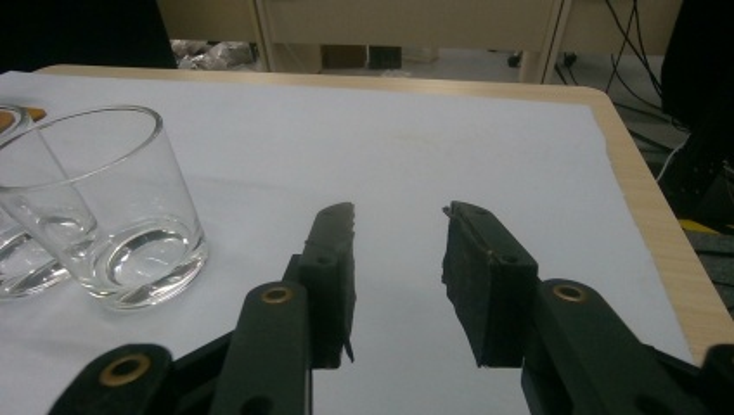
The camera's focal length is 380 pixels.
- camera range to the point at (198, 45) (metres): 2.444
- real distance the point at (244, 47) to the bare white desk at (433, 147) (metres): 2.486
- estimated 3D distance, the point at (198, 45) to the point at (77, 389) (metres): 2.837
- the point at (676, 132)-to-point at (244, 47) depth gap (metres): 0.858
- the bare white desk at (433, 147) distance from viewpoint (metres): 0.302
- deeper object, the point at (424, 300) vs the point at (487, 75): point at (487, 75)
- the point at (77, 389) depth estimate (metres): 0.050
